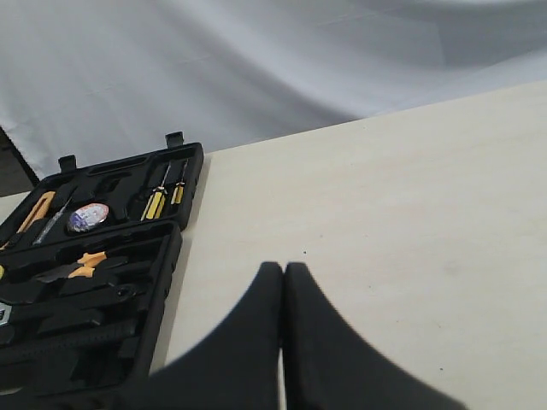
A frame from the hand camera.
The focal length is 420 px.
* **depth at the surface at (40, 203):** 60.1cm.
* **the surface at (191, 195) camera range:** 53.2cm.
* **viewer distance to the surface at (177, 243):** 44.5cm.
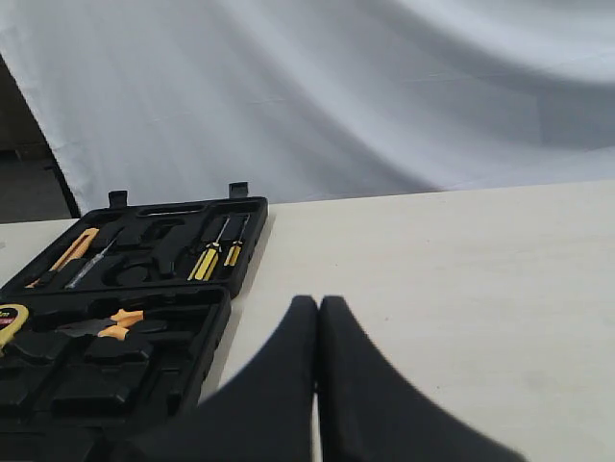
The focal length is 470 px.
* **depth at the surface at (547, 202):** 57.4cm.
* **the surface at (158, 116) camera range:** 98.6cm.
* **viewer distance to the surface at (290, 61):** 85.7cm.
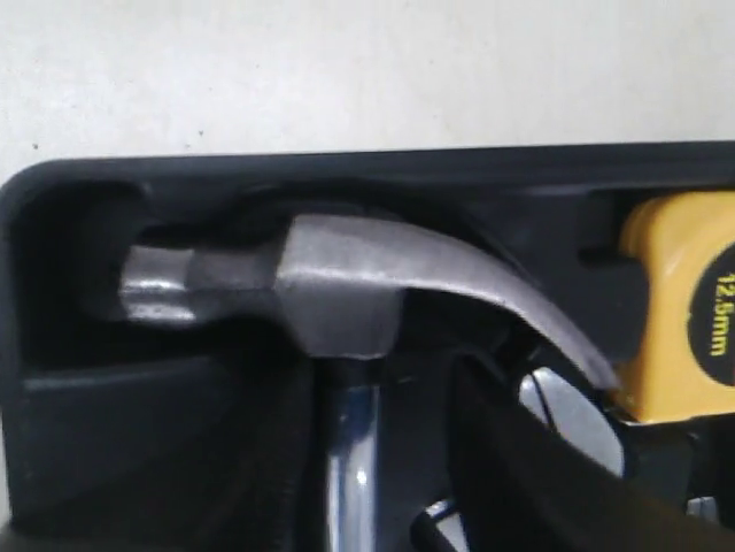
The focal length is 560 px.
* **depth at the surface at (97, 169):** 10.7cm.
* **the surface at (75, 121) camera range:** 10.8cm.
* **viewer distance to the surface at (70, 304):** 11.0cm.
